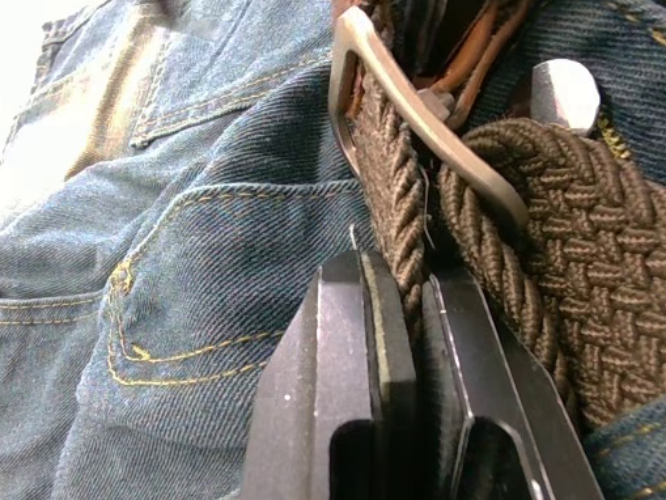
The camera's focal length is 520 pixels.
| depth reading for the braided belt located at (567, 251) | 72 millimeters |
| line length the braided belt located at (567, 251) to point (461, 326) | 20 millimeters |
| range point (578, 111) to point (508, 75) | 15 millimeters |
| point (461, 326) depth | 66 millimeters |
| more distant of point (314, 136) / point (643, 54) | point (314, 136) |
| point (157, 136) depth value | 203 millimeters |
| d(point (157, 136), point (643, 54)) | 170 millimeters |
